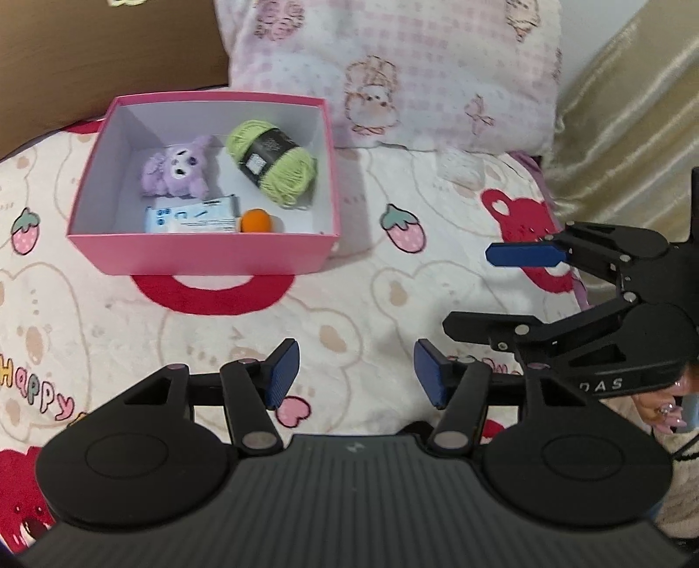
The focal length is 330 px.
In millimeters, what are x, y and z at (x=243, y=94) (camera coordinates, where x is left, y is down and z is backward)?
(138, -220, -353)

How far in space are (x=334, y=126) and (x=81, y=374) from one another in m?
0.483

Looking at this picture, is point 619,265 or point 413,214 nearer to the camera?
point 619,265

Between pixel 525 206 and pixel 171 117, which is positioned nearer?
pixel 171 117

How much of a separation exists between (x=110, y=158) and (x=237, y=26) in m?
0.252

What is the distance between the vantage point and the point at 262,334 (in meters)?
0.357

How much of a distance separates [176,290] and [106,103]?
13.76 inches

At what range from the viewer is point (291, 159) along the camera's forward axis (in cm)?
38.1

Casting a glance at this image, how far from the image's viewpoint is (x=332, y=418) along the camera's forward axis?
0.333 metres

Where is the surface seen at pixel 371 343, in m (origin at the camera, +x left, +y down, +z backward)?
(-0.023, 0.090, -0.390)

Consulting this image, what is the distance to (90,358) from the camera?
0.274m

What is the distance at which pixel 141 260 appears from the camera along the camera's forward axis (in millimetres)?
302

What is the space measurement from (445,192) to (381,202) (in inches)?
4.97

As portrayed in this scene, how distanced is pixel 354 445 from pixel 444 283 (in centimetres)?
41.7

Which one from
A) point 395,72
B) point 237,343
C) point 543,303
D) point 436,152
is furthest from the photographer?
point 436,152

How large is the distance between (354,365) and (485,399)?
307mm

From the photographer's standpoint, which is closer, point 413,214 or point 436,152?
point 413,214

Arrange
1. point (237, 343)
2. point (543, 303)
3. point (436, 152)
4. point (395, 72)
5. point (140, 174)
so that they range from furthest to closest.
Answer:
point (436, 152) → point (543, 303) → point (395, 72) → point (140, 174) → point (237, 343)

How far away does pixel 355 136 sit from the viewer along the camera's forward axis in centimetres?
48.8

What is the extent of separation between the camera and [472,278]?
472 mm

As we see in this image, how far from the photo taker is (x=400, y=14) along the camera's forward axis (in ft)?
1.230

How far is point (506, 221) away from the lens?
54.2cm

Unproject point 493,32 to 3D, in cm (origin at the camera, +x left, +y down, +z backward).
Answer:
(-24.1, -40.9, -41.3)
